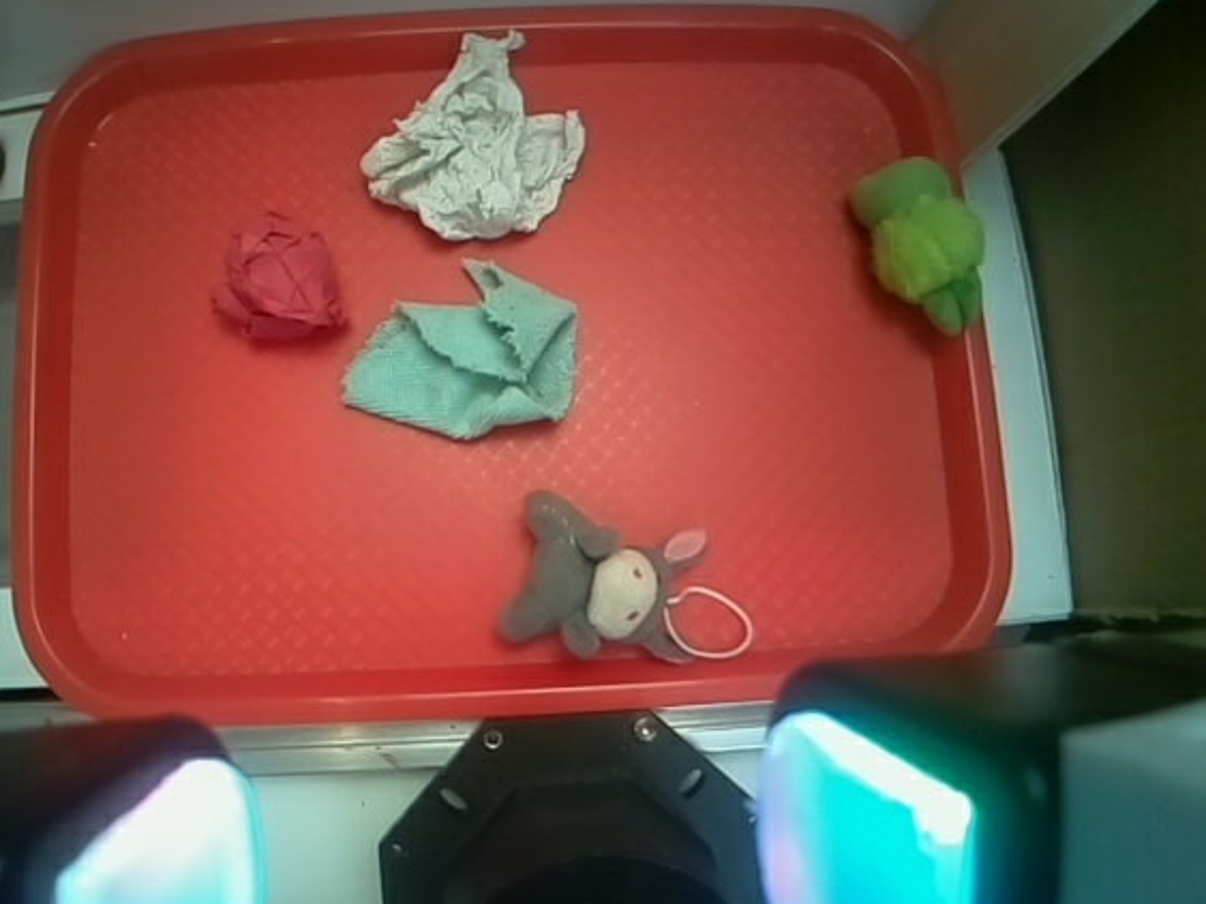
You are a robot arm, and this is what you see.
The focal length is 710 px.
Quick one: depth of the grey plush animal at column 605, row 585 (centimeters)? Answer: About 24.5 cm.
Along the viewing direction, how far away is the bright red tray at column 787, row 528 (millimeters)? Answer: About 279 mm.
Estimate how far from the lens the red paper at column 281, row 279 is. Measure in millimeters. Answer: About 249 mm.
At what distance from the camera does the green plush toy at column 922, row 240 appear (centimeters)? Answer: About 26.3 cm.
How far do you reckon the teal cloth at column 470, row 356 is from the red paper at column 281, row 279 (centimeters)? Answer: About 7.2 cm.
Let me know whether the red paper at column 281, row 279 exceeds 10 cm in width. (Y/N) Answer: N.
